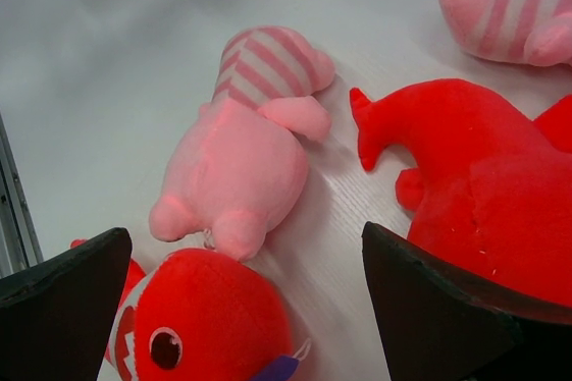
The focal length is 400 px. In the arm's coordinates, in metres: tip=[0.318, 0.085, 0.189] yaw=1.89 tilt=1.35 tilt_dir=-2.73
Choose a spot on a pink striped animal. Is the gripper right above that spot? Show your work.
Pink striped animal: at (512, 6)
Where the gripper would land: (337, 305)
Error right in the image ≈ 0.142 m
Error up in the image ≈ 0.163 m
Image right, in the arm's axes = (cos(yaw), sin(yaw)) = (cos(1.89), sin(1.89)) = (-0.314, 0.949)
Image up, in the arm's axes = (-sin(yaw), cos(yaw)) = (-0.949, -0.314)
Move = error right × image right + error up × image up = 0.142 × (-0.314, 0.949) + 0.163 × (-0.949, -0.314) = (-0.199, 0.084) m
Target = tip + move = (0.318, 0.085) + (-0.199, 0.084) = (0.119, 0.169) m
Distance to move = √((-0.199)² + 0.084²) = 0.216 m
Lined up (within 0.02 m)? 0.216 ≥ 0.02, so no
